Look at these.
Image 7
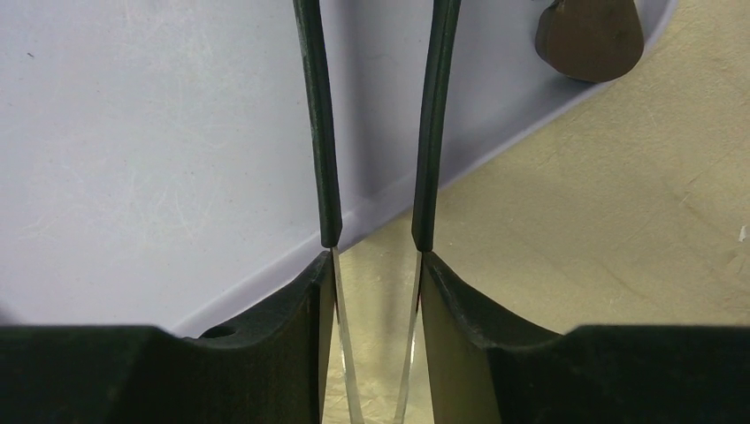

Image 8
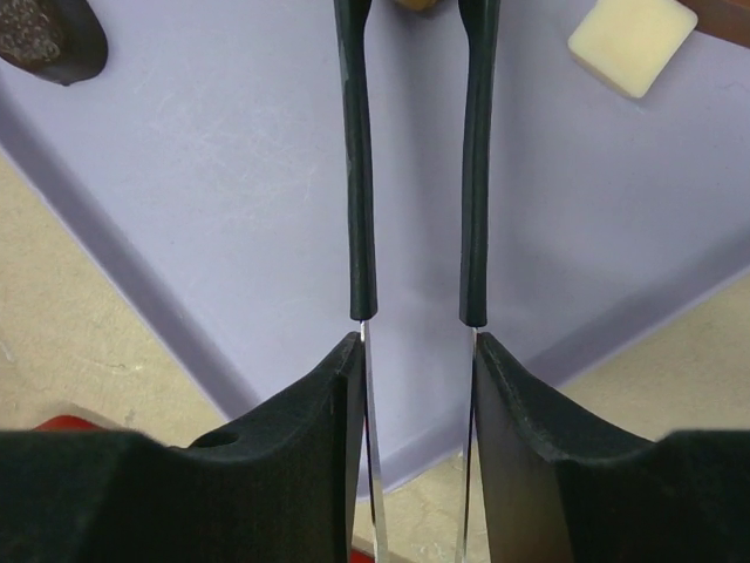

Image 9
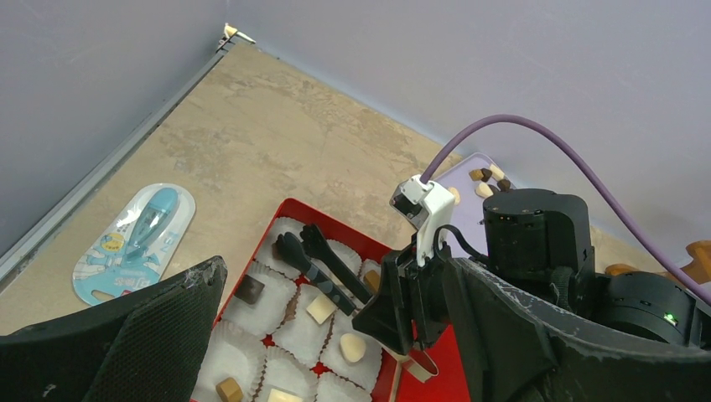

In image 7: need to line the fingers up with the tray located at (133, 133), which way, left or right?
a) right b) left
b
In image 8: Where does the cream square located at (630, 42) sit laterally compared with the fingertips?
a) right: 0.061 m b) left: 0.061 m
a
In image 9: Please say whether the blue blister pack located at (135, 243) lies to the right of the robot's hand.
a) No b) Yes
a
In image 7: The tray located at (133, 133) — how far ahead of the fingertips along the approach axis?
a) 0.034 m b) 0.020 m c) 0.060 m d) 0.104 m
a
